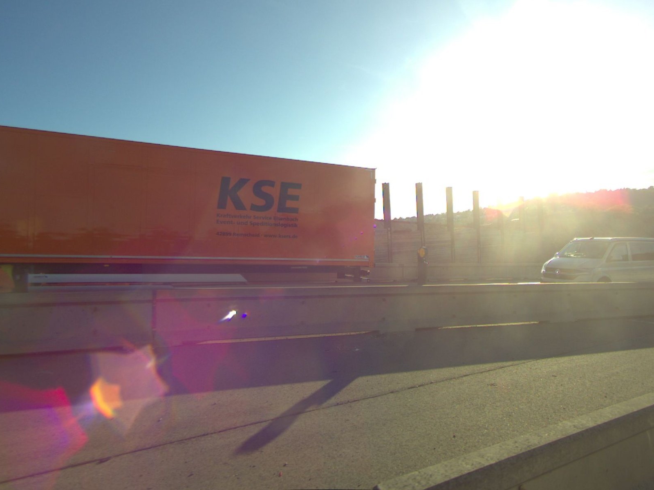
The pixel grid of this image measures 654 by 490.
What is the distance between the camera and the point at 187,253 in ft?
36.7

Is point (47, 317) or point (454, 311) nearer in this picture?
point (47, 317)

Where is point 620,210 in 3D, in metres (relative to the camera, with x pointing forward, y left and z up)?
(42.86, -31.67, 3.57)

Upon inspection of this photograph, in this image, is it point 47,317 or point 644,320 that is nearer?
point 47,317

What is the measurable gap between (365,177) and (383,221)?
4.96 feet

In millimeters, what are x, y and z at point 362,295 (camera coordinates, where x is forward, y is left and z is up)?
(7097, -637, -862)

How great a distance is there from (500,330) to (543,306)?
194cm

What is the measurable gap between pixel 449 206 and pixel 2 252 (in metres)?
27.0

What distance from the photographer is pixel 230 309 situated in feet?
20.7

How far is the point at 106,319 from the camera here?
5695 mm

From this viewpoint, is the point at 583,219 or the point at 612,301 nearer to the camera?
the point at 612,301

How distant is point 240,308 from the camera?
6.34 m

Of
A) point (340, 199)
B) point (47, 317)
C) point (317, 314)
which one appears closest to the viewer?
point (47, 317)

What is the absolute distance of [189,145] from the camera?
11043 mm

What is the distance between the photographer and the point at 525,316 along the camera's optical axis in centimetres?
813

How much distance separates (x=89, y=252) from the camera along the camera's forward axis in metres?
10.2

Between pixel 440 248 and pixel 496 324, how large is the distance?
73.6 feet

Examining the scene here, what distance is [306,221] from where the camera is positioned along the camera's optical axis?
12.3 m

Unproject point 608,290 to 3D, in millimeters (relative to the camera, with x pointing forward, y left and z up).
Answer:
(9205, -6535, -1002)

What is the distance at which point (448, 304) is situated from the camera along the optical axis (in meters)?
7.70

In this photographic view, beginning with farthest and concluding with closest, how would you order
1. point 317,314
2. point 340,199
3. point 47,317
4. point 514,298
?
point 340,199 > point 514,298 > point 317,314 > point 47,317

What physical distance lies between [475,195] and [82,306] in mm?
30747

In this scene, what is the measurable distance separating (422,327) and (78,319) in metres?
5.53
